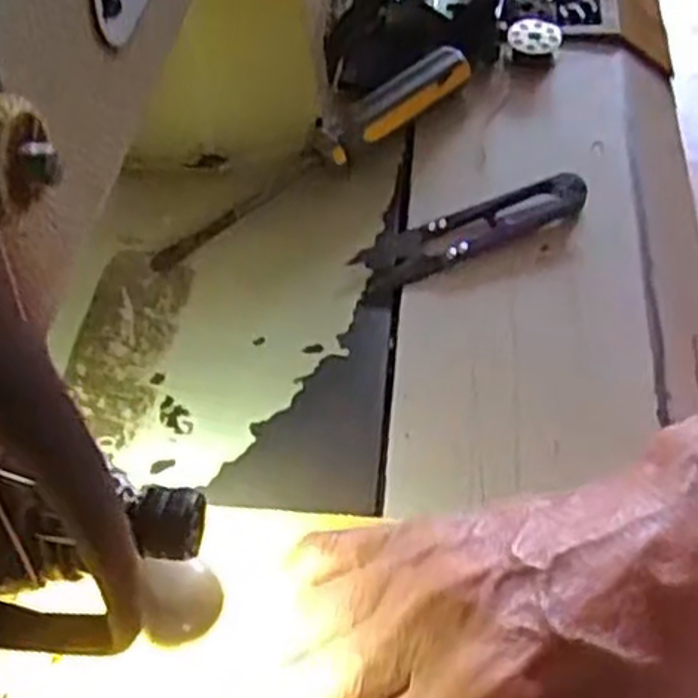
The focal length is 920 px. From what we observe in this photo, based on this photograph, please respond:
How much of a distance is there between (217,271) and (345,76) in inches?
5.05

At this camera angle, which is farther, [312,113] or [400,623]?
[312,113]

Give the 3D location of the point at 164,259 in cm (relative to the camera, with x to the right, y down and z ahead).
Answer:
(-7.5, -3.7, 36.9)

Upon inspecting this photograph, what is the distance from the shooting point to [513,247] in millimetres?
366

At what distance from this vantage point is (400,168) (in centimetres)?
39.8

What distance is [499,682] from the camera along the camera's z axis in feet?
0.70

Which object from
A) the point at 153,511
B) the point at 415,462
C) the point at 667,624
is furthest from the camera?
the point at 415,462

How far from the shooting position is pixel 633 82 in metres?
0.44

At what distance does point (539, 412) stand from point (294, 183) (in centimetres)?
14.6

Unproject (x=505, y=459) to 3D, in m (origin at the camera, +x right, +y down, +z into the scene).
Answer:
(0.052, 0.036, 0.310)

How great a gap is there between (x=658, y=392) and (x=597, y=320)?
0.125ft

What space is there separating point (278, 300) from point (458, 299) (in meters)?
0.07

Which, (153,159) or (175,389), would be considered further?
(153,159)

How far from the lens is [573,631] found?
221 mm

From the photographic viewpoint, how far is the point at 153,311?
1.176ft

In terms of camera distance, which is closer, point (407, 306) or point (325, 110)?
point (407, 306)

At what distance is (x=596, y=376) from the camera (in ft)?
1.09

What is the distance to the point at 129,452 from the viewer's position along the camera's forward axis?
320 millimetres

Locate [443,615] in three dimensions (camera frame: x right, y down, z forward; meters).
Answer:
(0.022, 0.063, 0.225)

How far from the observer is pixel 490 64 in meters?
0.44

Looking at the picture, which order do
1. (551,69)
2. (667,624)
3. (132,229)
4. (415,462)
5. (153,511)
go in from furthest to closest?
(551,69) → (132,229) → (415,462) → (667,624) → (153,511)

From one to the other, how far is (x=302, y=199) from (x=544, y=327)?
0.12 meters

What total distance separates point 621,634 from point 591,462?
0.10 meters
